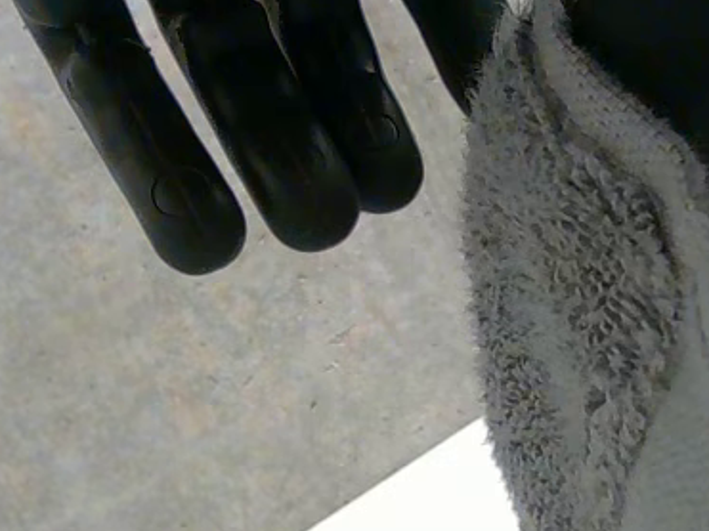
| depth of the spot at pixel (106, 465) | 68.0 cm |
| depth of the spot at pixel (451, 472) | 65.2 cm |
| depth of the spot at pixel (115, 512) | 68.1 cm |
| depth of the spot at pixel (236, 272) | 70.2 cm |
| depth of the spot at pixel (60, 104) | 67.4 cm |
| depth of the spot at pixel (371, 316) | 72.7 cm |
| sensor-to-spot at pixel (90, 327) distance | 67.7 cm |
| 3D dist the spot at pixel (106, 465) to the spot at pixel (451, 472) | 30.7 cm |
